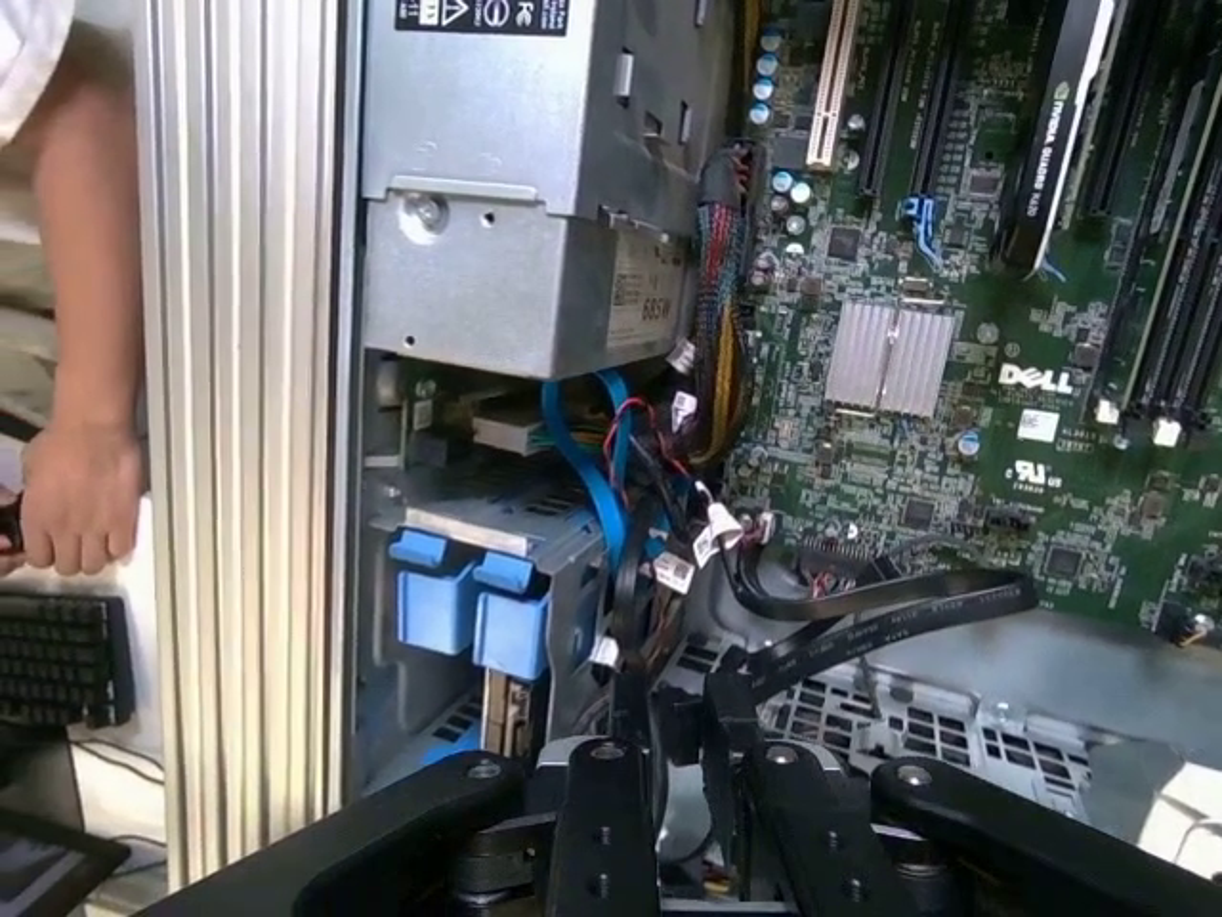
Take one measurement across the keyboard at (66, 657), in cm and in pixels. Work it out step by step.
True size: about 12.5 cm
Edge pixels: (66, 595), (66, 725)
Apparent size = 725 - 595 = 130 px
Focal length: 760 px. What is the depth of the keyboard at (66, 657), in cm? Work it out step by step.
Distance from the camera = focal length * true size / apparent size = 760 * 12.5 / 130 = 73.1 cm
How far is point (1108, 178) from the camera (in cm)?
26.5
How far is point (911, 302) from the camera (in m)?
0.297
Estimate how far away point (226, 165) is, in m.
0.428
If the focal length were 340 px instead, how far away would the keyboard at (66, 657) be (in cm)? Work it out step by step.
Distance from the camera = focal length * true size / apparent size = 340 * 12.5 / 130 = 32.7 cm
